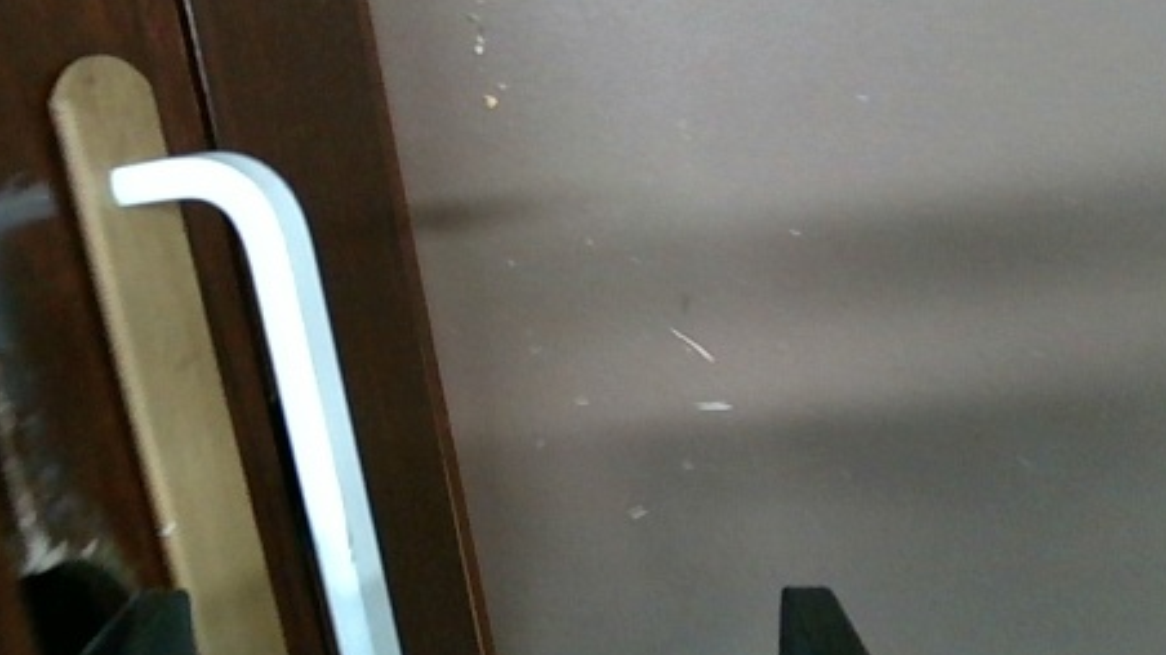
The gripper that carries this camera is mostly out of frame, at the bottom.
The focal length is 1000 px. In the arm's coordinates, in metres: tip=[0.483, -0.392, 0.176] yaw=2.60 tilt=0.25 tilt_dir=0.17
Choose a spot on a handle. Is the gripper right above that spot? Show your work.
Handle: pixel (246, 189)
Going straight down, the gripper lands at: (617, 308)
Offset right in the image ≈ -0.049 m
Offset up in the image ≈ 0.068 m
Image right, in the arm's axes = (cos(yaw), sin(yaw)) = (cos(2.60), sin(2.60)) = (-0.857, 0.516)
Image up, in the arm's axes = (-sin(yaw), cos(yaw)) = (-0.516, -0.857)
Move = offset right * image right + offset up * image up = -0.049 * (-0.857, 0.516) + 0.068 * (-0.516, -0.857) = (0.007, -0.084) m
New position = tip + move = (0.483, -0.392) + (0.007, -0.084) = (0.490, -0.476) m
Length of the move = sqrt(0.007^2 + (-0.084)^2) = 0.084 m
Lined up (within 0.02 m)? 0.084 >= 0.02, so no
